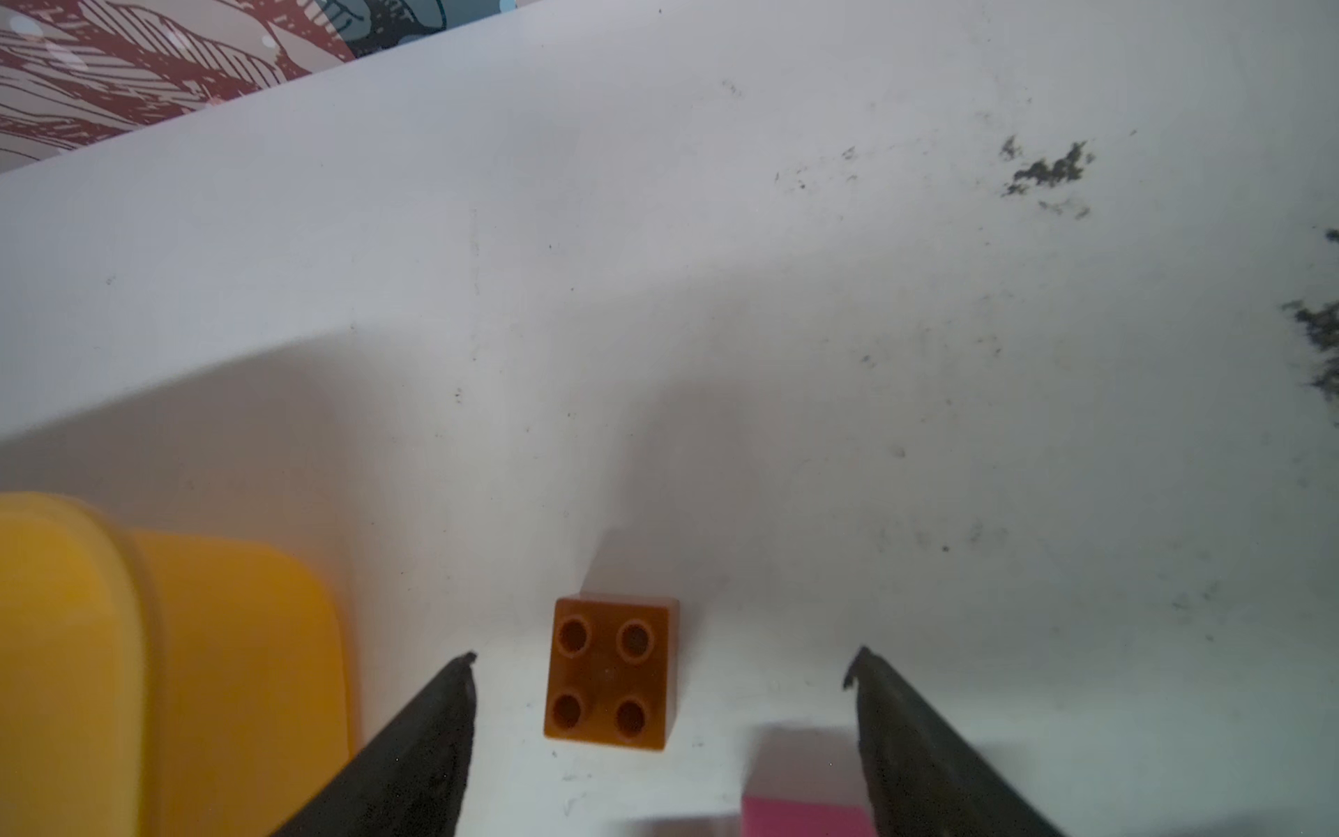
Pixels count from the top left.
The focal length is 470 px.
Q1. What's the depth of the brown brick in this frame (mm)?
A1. 120 mm.

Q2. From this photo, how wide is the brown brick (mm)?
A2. 33 mm.

